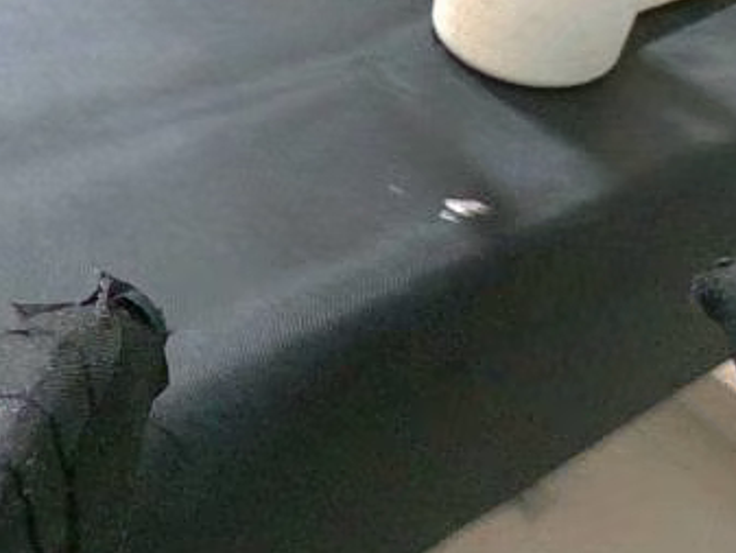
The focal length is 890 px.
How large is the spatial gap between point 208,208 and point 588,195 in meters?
0.09

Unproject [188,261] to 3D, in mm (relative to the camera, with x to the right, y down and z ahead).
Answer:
(-36, -3, 179)

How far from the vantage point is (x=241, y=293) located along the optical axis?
6.83 inches

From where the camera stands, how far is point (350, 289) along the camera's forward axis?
0.582 feet

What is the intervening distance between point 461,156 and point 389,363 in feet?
0.20

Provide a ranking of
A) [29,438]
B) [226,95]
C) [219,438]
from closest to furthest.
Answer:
[29,438] → [219,438] → [226,95]

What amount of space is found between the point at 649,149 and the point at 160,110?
12.1 cm

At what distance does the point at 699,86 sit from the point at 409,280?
0.12 m

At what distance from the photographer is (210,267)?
178 mm

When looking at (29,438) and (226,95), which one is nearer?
(29,438)

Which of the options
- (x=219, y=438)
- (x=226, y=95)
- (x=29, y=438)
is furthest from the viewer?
(x=226, y=95)

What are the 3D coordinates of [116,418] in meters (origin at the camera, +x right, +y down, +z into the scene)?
(-0.025, 0.014, 0.088)

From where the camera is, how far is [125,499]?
0.09 metres

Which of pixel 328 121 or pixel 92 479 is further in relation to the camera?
pixel 328 121

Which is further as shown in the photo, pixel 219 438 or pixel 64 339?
pixel 219 438

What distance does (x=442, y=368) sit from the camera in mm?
181

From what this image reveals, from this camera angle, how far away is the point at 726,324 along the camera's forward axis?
10.2cm

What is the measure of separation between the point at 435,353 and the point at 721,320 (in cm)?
8.4

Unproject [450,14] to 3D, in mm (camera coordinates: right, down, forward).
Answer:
(22, -70, 230)

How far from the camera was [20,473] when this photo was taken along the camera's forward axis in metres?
0.07

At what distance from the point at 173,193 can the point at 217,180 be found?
1.0 centimetres

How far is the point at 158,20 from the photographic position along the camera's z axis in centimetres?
24.0

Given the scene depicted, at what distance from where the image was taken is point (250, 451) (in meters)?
0.16
